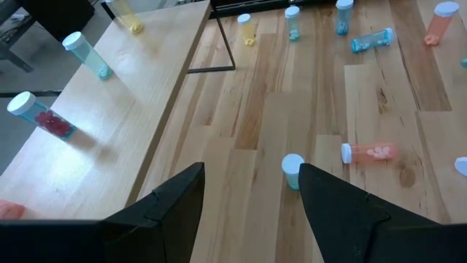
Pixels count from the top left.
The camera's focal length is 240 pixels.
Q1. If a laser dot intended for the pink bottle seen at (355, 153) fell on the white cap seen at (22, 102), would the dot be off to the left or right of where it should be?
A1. left

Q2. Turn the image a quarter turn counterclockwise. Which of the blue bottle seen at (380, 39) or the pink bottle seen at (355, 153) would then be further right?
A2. the pink bottle

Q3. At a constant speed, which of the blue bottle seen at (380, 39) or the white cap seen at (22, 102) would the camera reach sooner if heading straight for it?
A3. the white cap

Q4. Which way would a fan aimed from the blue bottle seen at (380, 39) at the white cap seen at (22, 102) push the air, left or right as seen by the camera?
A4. left

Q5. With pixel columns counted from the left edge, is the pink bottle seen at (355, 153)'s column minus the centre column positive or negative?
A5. positive

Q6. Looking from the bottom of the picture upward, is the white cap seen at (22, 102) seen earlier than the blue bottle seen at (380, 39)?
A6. yes

